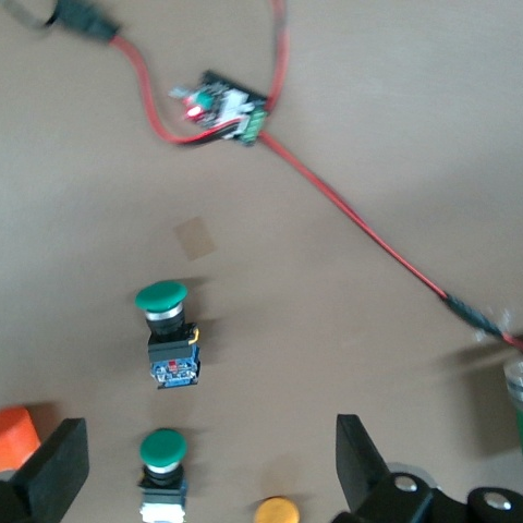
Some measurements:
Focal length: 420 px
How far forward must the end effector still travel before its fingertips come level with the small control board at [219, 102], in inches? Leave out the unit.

5.3

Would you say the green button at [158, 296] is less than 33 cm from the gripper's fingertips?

yep

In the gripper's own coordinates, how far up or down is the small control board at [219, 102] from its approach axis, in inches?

up: 6.4

